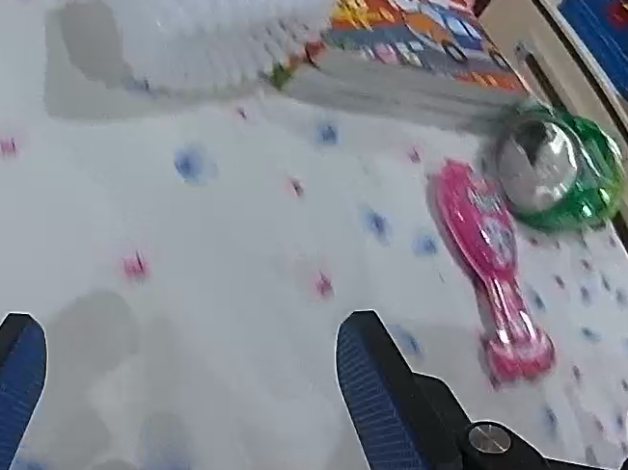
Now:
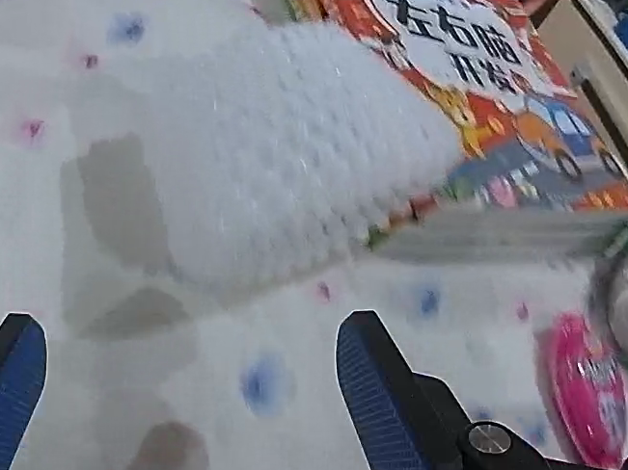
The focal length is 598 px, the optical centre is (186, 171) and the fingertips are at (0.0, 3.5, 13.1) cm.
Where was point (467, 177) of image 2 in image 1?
[354, 38]
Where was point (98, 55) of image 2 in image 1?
out of view
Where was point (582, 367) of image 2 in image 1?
[468, 197]
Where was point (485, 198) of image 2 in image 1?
[370, 54]
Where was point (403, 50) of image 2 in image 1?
out of view
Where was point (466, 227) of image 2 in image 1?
[358, 80]
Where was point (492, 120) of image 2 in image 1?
[383, 11]
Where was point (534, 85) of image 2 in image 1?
out of view
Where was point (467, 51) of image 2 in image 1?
out of view
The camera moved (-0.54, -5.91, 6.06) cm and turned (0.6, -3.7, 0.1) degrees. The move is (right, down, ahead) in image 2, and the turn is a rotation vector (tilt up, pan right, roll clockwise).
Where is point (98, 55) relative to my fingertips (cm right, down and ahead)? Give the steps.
Match in image 1: out of view, so can't triangulate
Depth ≈ 21.1 cm
Right of the camera = (x - centre x) · depth / focal length = (98 - 186) · 21.1 / 598 = -3.1 cm
Down from the camera = (y - centre y) · depth / focal length = (55 - 171) · 21.1 / 598 = -4.1 cm
Offset = (right, down, depth) - fingertips = (-3.1, -4.1, 21.1) - (0.0, 3.5, 13.1) = (-3.1, -7.6, 8.0) cm
Between the fingers? no
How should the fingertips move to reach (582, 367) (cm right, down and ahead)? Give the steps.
Match in image 1: (468, 197)
Lens distortion: too large to triangulate
Depth ≈ 17.3 cm
Right of the camera ≈ 14.3 cm
Down from the camera ≈ 7.1 cm
Offset = (right, down, depth) - fingertips = (14.3, 7.1, 17.3) - (0.0, 3.5, 13.1) = (14.3, 3.6, 4.2) cm
Between the fingers? no
